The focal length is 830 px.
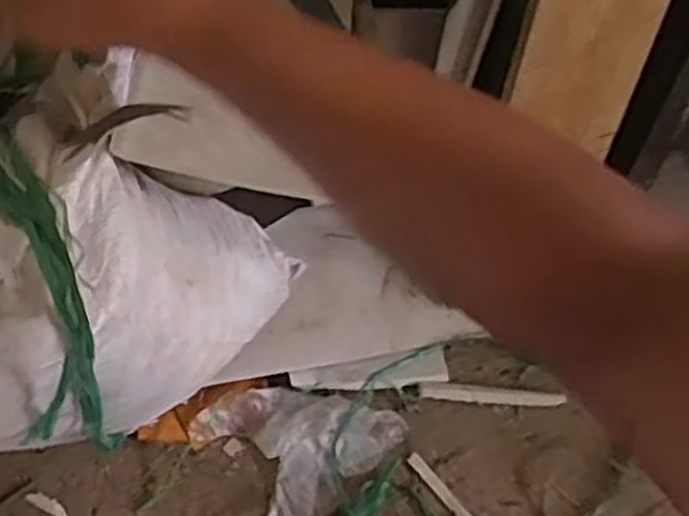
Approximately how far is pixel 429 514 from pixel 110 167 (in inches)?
18.57

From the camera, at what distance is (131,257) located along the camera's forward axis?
591mm

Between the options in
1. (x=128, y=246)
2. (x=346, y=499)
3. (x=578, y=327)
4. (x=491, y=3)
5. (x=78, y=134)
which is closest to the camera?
(x=578, y=327)

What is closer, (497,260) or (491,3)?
(497,260)

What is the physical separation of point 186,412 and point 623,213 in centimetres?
58.0

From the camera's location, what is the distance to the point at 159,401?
672mm

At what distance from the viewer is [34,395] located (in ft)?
1.808

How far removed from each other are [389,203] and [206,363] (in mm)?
362

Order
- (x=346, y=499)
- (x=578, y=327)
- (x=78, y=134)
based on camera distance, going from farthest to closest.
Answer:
(x=346, y=499), (x=78, y=134), (x=578, y=327)

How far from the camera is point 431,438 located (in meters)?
0.894

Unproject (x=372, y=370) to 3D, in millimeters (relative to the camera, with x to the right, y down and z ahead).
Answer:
(23, 113, 893)

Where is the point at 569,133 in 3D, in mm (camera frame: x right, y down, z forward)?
(193, -113, 766)

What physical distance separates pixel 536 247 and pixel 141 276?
331 mm

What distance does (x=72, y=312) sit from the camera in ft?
1.445

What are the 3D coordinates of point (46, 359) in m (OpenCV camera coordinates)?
(-0.195, 0.067, 0.530)

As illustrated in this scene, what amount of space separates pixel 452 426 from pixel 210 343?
30.9 centimetres

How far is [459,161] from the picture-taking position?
357 mm

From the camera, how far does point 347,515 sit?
848 millimetres

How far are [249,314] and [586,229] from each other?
0.461m

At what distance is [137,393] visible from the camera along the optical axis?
640 mm

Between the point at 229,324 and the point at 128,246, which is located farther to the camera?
the point at 229,324

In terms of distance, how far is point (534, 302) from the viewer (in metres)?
0.378

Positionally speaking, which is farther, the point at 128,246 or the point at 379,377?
the point at 379,377
